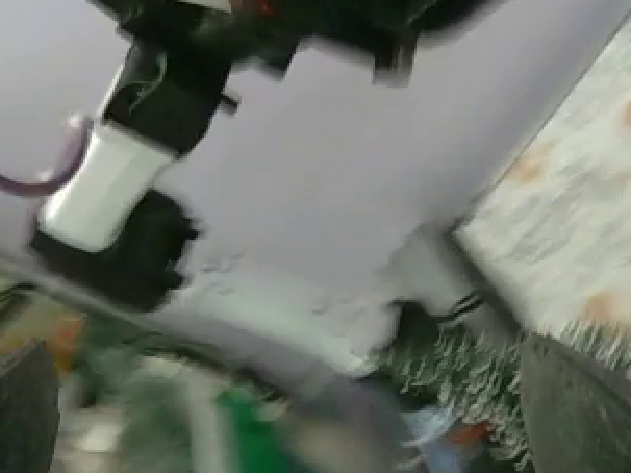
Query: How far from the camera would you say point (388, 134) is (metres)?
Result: 1.012
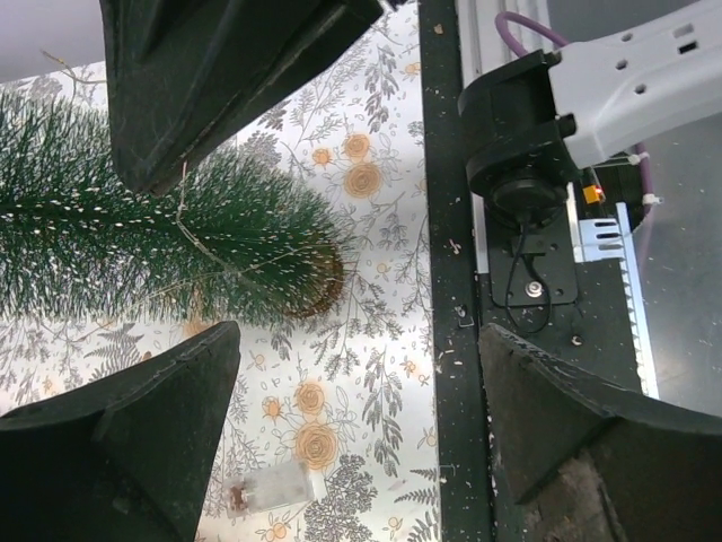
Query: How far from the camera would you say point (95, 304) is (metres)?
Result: 0.198
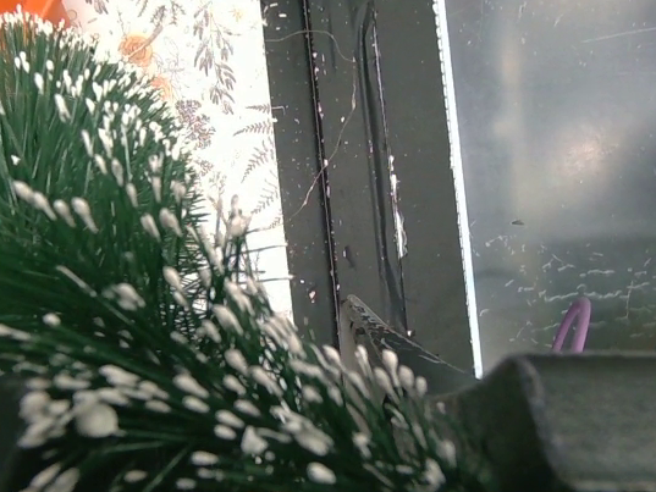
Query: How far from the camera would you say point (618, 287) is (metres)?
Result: 0.472
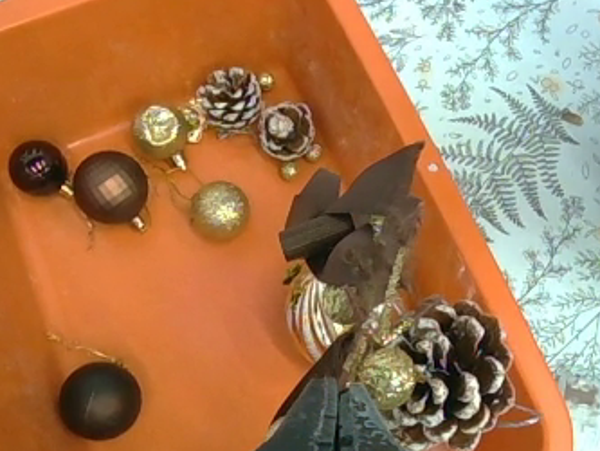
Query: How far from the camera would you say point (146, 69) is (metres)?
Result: 0.490
